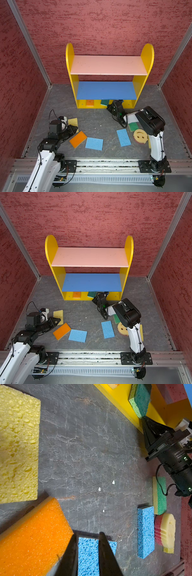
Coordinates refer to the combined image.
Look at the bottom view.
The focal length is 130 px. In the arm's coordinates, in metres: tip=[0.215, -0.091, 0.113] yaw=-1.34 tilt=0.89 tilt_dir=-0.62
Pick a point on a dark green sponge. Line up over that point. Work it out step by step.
Dark green sponge: at (140, 392)
Where the gripper would land: (35, 514)
Offset right in the image ≈ 0.260 m
Offset up in the image ≈ 0.245 m
Image right, in the arm's axes = (cos(yaw), sin(yaw)) = (cos(-1.34), sin(-1.34)) = (0.229, -0.973)
Image up, in the arm's axes = (-sin(yaw), cos(yaw)) = (0.973, 0.229)
Move = offset right * image right + offset up * image up = 0.260 * (0.229, -0.973) + 0.245 * (0.973, 0.229) = (0.298, -0.197) m
New position = tip + move = (0.215, -0.091) + (0.298, -0.197) = (0.513, -0.288) m
Distance to move = sqrt(0.298^2 + (-0.197)^2) = 0.357 m
Already lined up (within 0.02 m)? 0.357 >= 0.02, so no
